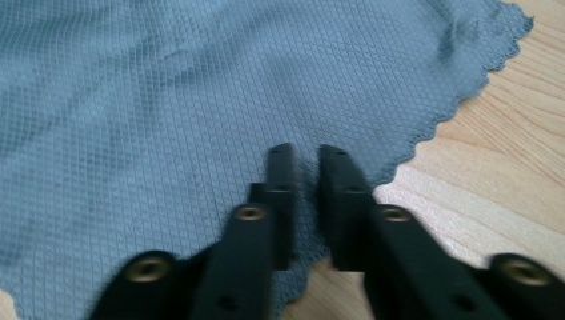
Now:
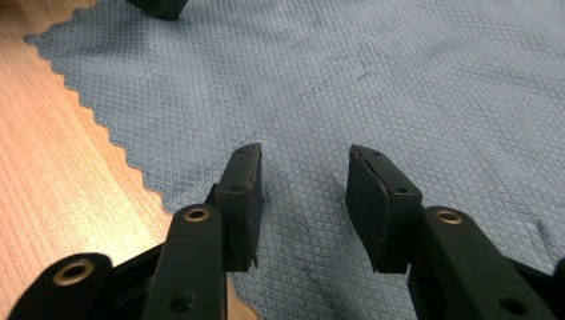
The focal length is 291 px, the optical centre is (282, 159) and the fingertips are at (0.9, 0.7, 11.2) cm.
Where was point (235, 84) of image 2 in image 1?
[33, 69]
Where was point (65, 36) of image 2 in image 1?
out of view
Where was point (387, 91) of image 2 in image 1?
[191, 70]
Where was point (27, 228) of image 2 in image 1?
out of view
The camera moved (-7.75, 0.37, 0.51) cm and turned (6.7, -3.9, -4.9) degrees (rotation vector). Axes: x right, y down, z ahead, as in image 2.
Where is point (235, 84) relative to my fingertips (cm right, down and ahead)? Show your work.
In image 1: (33, 69)
Lens distortion: small
Corrected for the turn = (33, 69) rotated by (-6.7, 3.9, 4.9) degrees = (79, 91)
Parallax in x = 79 - 235 = -156 px
Pixels from centre = 79 - 282 = -203 px
Depth = (focal length · move right - pixels from centre · move ahead) / parallax = (291 · (-7.75) - (-203) · 0.51) / (-156) = (-2255.25 - (-103.53)) / (-156) = -2151.72 / (-156) = 13.8 cm
Right of the camera = (x - centre x) · depth / focal length = (235 - 282) · 13.8 / 291 = -2.2 cm
Down from the camera = (y - centre y) · depth / focal length = (84 - 159) · 13.8 / 291 = -3.6 cm
Offset = (right, down, depth) - fingertips = (-2.2, -3.6, 13.8) - (0.9, 0.7, 11.2) = (-3.1, -4.3, 2.6) cm
Between the fingers? no
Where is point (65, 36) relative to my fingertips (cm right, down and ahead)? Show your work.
In image 1: out of view, so can't triangulate
Estimated depth ≈ 14.8 cm
Right of the camera = (x - centre x) · depth / focal length = (65 - 282) · 14.8 / 291 = -11.0 cm
Down from the camera = (y - centre y) · depth / focal length = (36 - 159) · 14.8 / 291 = -6.3 cm
Offset = (right, down, depth) - fingertips = (-11.0, -6.3, 14.8) - (0.9, 0.7, 11.2) = (-11.9, -7.0, 3.6) cm
Between the fingers? no
